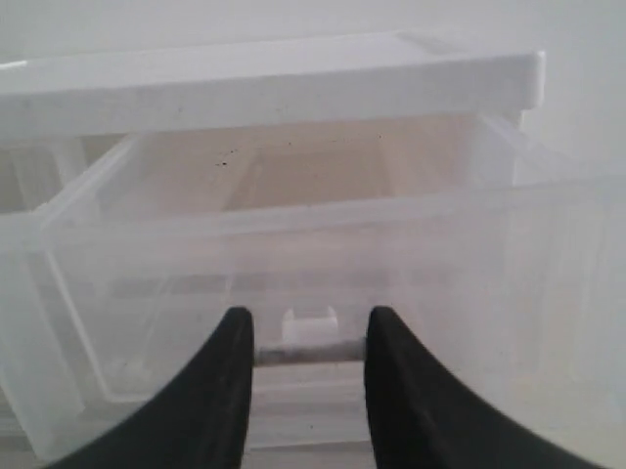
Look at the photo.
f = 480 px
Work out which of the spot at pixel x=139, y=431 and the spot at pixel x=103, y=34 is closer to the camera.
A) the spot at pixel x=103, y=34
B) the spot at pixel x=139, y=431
B)
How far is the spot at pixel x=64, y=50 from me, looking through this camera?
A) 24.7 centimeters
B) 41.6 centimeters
B)
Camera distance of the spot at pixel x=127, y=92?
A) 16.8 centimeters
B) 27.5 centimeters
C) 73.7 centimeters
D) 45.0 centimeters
A)
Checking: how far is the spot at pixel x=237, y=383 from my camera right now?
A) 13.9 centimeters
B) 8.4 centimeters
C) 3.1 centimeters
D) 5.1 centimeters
B)
